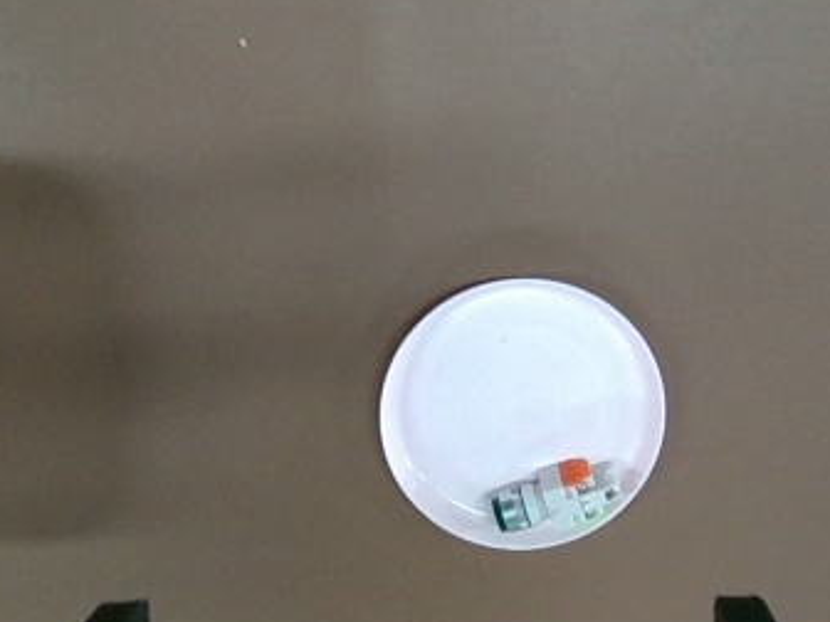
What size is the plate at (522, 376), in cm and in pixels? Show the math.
True size ~ 18.4 cm
Opposite edges: (381, 414), (665, 414)
Size in pixels = 665 - 381 = 284 px
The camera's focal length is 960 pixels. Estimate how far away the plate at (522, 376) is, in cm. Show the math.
Depth = focal length * true size / size in pixels = 960 * 18.4 / 284 = 62.2 cm
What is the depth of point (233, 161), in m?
0.600
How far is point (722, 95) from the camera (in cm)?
60.0
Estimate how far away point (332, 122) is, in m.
0.597
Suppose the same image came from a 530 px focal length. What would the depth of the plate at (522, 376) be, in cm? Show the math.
Depth = focal length * true size / size in pixels = 530 * 18.4 / 284 = 34.3 cm
